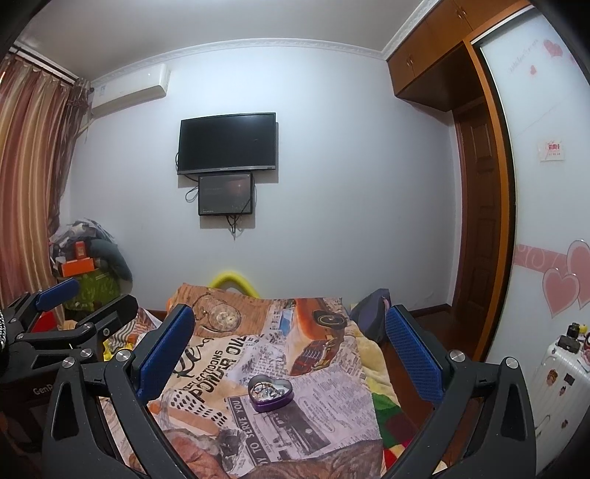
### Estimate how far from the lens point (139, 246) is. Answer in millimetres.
1553 millimetres

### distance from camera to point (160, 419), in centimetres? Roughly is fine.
27 centimetres

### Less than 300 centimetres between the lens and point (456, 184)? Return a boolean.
True

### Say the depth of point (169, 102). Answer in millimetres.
1418 millimetres

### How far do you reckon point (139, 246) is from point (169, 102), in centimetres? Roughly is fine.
121 centimetres

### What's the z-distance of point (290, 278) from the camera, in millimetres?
1685 millimetres

